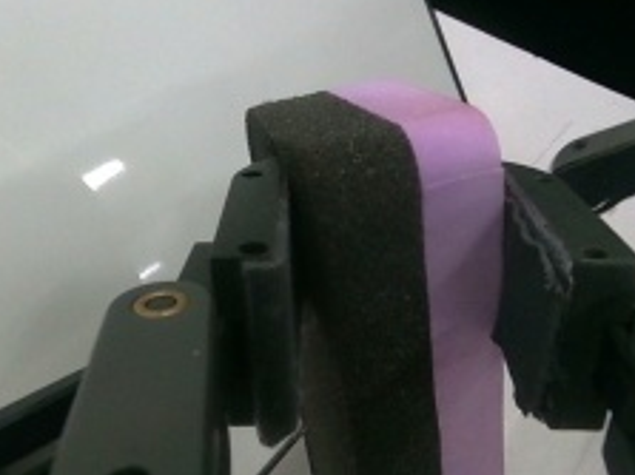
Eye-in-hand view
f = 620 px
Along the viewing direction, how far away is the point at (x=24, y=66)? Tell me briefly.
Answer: 6.0 inches from the camera.
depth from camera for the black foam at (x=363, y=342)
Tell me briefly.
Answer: Maybe 3.9 inches.
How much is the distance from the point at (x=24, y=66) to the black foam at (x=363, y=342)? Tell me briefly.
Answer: approx 4.3 inches
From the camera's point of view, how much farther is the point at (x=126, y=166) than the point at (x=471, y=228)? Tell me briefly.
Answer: 2.7 inches more distance.
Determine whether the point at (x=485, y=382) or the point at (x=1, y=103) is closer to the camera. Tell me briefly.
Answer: I'd say the point at (x=485, y=382).
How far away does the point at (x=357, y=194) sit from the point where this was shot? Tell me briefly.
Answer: 3.7 inches.
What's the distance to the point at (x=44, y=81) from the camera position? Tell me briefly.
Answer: 6.1 inches or so.
